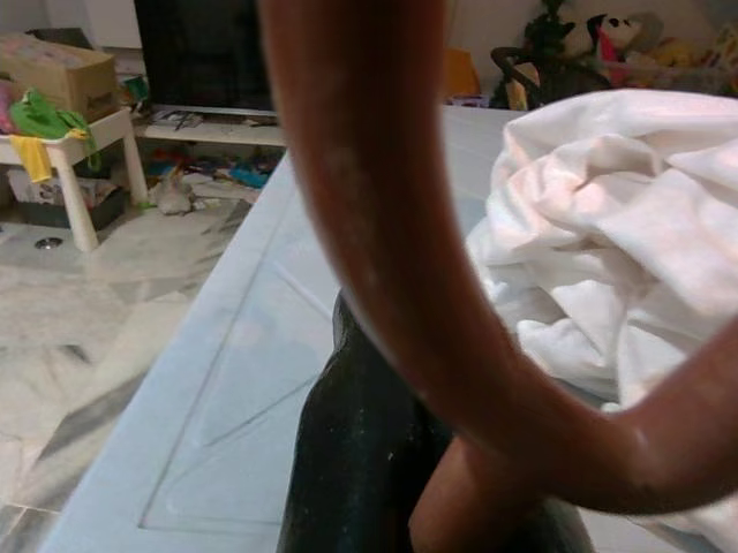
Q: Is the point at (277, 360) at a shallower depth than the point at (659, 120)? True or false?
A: false
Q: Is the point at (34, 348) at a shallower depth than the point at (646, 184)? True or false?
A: false
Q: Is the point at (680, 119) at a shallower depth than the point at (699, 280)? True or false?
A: false
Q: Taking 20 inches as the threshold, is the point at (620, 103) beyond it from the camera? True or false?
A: false
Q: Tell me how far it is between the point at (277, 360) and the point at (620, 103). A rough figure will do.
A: approx. 7 inches
